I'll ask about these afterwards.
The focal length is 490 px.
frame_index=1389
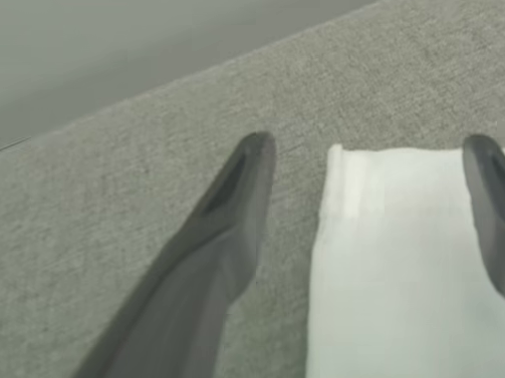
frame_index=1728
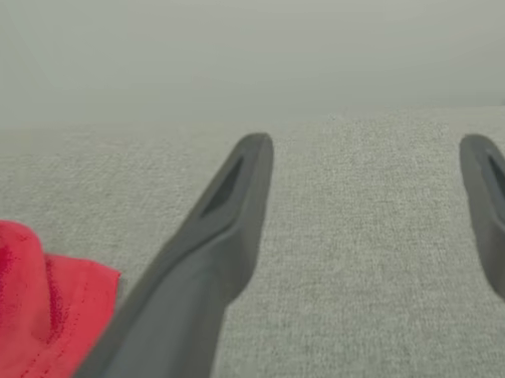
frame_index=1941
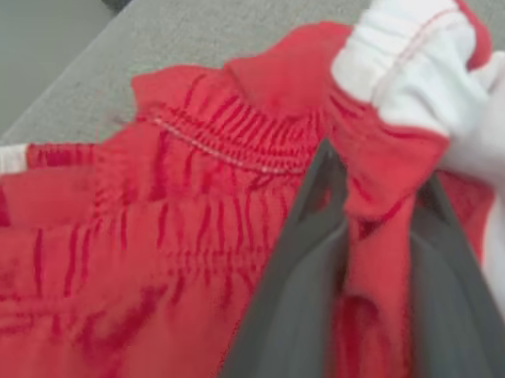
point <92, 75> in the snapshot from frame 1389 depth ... 50.3 centimeters
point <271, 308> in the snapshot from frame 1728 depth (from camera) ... 20.6 centimeters
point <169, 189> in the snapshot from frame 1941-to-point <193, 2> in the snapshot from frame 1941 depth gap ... 7.0 centimeters
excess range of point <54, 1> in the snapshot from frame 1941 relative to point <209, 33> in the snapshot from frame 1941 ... 57.3 centimeters
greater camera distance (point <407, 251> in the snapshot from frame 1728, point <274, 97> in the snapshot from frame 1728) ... point <274, 97> in the snapshot from frame 1728
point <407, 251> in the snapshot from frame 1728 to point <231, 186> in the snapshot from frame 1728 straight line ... 14.3 centimeters
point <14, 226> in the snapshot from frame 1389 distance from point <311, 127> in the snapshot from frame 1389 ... 8.5 centimeters
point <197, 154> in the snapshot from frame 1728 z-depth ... 32.2 centimeters
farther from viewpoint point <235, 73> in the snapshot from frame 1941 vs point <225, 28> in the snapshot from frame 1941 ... point <225, 28> in the snapshot from frame 1941
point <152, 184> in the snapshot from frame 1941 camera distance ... 17.3 centimeters
